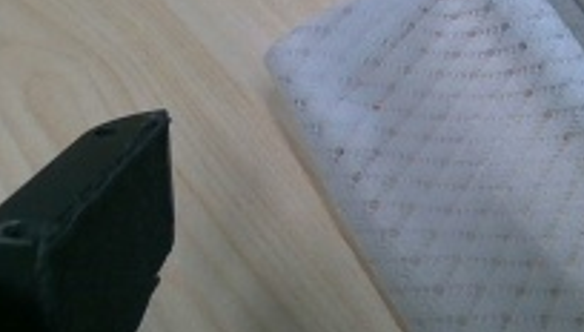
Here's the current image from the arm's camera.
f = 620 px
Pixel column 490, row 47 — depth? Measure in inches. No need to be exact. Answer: Somewhere near 5 inches.
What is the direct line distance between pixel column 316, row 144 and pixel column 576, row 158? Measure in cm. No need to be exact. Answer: Straight line: 5 centimeters.
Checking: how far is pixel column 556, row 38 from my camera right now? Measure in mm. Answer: That's 130 millimeters.
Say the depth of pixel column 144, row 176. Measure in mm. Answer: Depth: 85 millimeters.
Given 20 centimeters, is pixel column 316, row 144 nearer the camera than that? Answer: Yes
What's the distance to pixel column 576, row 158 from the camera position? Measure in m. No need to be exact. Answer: Around 0.13 meters.
